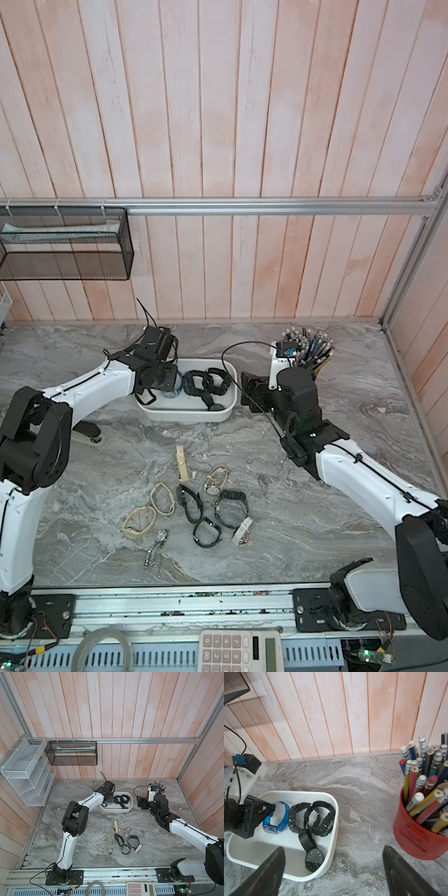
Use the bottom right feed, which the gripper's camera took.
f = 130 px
Prompt: Is the blue translucent watch at (282, 821) left or right of the gripper, and by how much (mm)?
Response: 135 to the left

Prompt: Is the red pencil tin at (415, 836) left or right of the gripper, and by how much (mm)?
Response: 116 to the right

Prompt: How far in the gripper's pointing direction does the blue translucent watch at (282, 821) lie beyond the fingertips (mm)? Number only.
Response: 177

Prompt: If we only count the gripper's forward direction, how far is the red pencil tin at (415, 836) from the fingertips (mm)? Number only.
Response: 69

